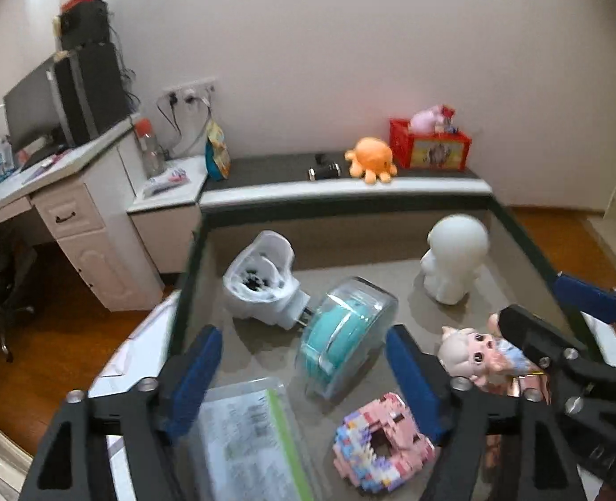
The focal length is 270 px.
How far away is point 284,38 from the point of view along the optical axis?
0.82m

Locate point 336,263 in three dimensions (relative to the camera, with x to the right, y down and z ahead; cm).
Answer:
(2.4, 1.1, 23.7)

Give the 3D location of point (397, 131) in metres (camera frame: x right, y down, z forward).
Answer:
(0.378, -0.497, 1.031)

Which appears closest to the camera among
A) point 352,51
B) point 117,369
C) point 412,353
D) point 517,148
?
point 412,353

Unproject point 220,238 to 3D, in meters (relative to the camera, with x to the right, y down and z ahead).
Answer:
(-0.073, -0.010, 0.221)

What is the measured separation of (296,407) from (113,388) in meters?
0.14

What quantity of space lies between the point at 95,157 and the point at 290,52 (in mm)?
809

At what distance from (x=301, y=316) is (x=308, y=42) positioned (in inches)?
42.38

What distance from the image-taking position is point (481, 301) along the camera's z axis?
7.88 inches

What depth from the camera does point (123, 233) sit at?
0.83 meters

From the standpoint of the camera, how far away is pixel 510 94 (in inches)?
38.06

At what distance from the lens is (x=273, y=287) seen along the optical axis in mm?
174

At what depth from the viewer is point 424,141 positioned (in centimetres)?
95.3

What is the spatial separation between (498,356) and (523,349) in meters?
0.04

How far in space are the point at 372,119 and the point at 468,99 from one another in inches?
20.68

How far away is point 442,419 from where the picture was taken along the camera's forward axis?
0.06m

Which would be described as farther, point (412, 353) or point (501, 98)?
point (501, 98)

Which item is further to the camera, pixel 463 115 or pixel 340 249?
pixel 463 115

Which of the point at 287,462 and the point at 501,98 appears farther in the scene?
the point at 501,98

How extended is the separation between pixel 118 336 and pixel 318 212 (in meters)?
1.15

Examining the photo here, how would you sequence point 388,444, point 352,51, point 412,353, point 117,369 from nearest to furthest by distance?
point 412,353, point 388,444, point 117,369, point 352,51

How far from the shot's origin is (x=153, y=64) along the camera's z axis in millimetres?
801

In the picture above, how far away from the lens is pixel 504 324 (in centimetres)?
10.1
